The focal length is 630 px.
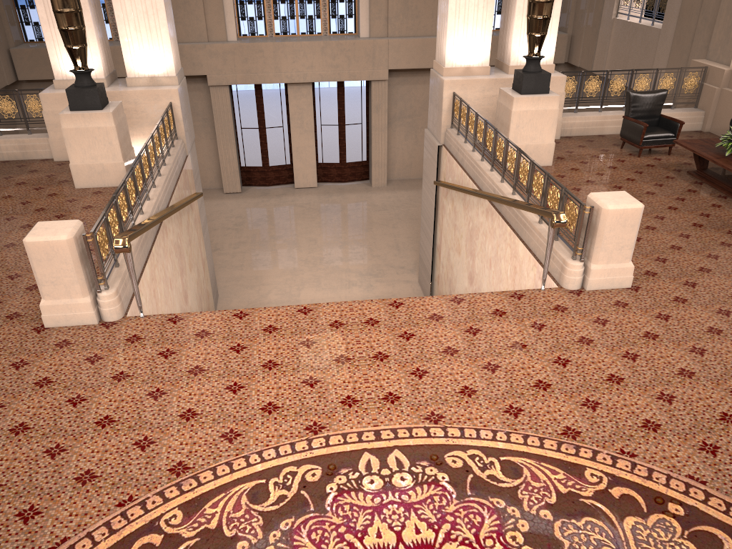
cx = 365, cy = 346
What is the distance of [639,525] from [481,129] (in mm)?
6237

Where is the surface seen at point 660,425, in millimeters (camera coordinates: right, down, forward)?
(2002, 537, 4287)

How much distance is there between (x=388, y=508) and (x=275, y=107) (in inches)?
577

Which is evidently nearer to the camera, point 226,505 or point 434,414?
point 226,505

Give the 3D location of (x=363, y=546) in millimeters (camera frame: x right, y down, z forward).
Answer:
(-14, 1101, 3471)

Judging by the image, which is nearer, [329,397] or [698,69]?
[329,397]

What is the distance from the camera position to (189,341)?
17.2ft

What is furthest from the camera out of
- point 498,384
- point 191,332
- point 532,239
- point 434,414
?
point 532,239

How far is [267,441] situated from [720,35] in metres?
10.7

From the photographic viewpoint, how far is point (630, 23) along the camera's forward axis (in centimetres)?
1345

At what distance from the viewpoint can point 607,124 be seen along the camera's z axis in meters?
10.4

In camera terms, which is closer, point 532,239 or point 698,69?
point 532,239

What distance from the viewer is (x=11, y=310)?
5.69 meters

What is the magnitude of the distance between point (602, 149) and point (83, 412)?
853 centimetres

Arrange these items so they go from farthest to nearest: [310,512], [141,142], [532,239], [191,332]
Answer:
[141,142] > [532,239] > [191,332] > [310,512]

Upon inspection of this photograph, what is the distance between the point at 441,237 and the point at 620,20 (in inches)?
300

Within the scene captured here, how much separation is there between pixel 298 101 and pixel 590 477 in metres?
14.3

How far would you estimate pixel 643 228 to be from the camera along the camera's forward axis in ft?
23.4

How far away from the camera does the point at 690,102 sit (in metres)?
10.6

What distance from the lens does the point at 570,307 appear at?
18.6ft

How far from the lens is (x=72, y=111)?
8.07 metres

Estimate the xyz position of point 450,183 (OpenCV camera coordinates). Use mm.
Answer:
(1238, -2388, 9201)

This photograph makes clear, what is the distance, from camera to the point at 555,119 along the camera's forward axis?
8746 mm
